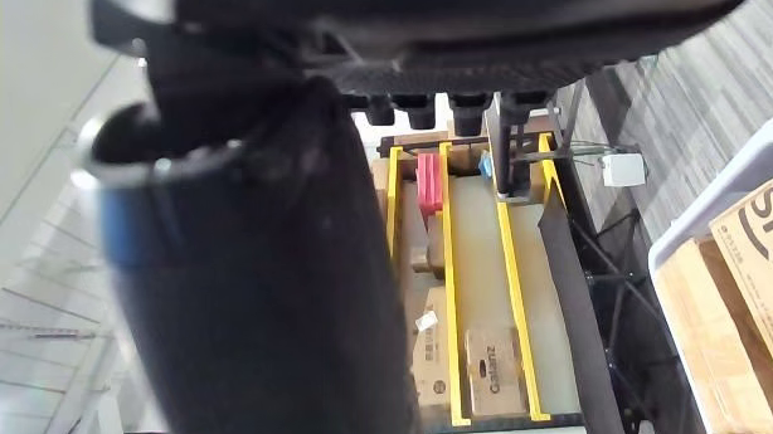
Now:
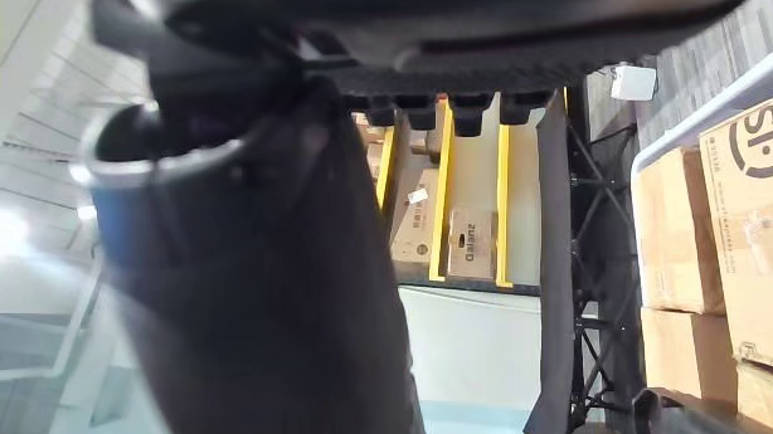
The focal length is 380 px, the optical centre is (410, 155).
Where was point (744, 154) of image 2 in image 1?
[764, 240]
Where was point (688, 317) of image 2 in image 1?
out of view
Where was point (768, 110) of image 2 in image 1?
[772, 191]
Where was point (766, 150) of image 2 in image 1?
out of view
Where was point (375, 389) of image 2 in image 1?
on the gripper
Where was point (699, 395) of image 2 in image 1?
out of view
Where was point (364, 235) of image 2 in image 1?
on the gripper
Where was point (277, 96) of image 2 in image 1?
on the gripper
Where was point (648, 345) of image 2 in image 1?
out of view
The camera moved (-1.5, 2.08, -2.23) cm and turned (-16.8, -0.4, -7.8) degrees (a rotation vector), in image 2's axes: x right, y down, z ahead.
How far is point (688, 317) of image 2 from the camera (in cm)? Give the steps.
Match in image 1: out of view, so can't triangulate
Estimated depth ≈ 47.5 cm
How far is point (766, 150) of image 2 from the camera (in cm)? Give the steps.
Match in image 1: out of view, so can't triangulate
Estimated depth ≈ 36.4 cm
